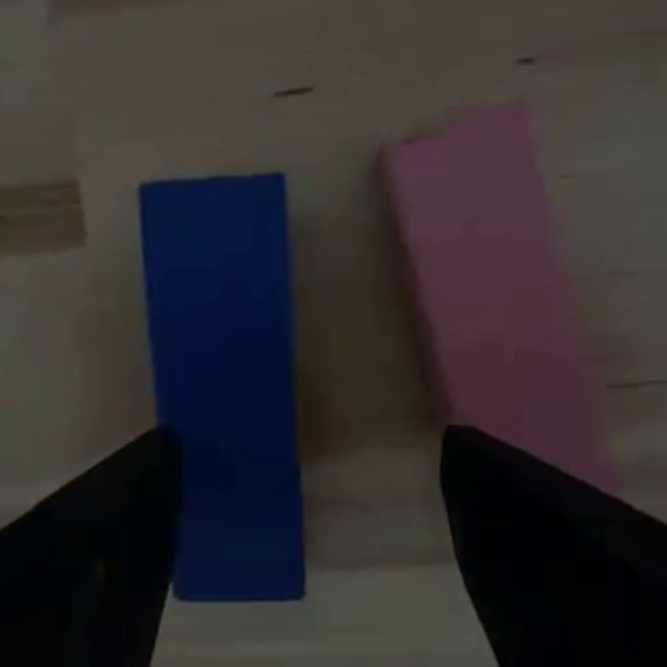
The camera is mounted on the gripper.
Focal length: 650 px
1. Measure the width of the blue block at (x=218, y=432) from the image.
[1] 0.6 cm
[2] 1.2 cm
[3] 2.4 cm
3
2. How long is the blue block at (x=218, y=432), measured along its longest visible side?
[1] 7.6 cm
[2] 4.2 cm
1
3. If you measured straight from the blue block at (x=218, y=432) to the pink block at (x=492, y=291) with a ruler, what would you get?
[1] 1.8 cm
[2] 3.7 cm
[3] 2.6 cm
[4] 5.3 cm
4
